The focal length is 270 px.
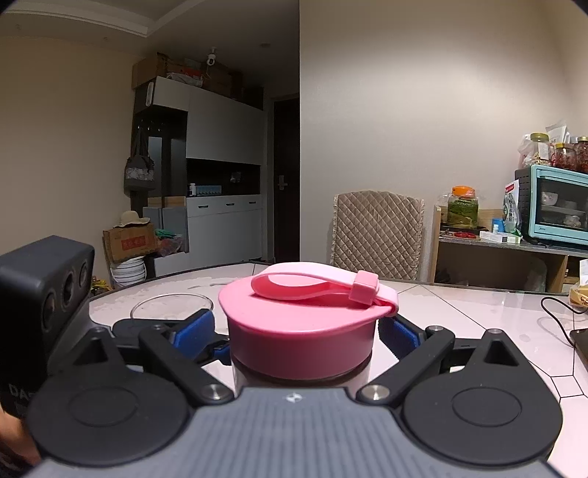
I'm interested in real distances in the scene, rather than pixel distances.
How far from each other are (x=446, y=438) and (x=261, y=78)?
10.710 feet

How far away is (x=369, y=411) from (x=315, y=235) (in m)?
1.41

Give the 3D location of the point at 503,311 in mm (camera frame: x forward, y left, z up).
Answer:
(383, -375, -110)

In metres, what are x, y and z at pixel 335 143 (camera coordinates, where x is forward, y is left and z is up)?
(1.318, -0.203, 0.542)

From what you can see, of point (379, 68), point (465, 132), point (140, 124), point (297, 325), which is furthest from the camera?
point (140, 124)

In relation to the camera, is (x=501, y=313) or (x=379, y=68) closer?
(x=501, y=313)

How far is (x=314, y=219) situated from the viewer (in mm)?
1448

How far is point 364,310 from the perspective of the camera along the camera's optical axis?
0.11 meters

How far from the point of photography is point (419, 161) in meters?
1.14

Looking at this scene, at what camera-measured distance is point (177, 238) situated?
7.006 ft

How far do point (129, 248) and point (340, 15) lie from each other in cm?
208.5

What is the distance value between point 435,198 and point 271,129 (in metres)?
2.36

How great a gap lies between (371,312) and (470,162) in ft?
4.17

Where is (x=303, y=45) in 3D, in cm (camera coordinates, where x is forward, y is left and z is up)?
(128.0, -4.6, 120.0)

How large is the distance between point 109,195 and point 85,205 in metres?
0.24

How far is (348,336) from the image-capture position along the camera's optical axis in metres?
0.10

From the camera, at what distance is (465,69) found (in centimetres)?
92.3

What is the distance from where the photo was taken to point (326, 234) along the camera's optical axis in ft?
4.68

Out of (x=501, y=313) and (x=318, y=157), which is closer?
(x=501, y=313)

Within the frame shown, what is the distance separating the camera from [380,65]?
3.684 ft

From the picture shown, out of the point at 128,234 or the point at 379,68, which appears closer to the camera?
the point at 379,68

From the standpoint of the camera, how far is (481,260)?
99.2 centimetres

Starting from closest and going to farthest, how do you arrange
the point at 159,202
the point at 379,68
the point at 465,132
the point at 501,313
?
the point at 501,313, the point at 465,132, the point at 379,68, the point at 159,202
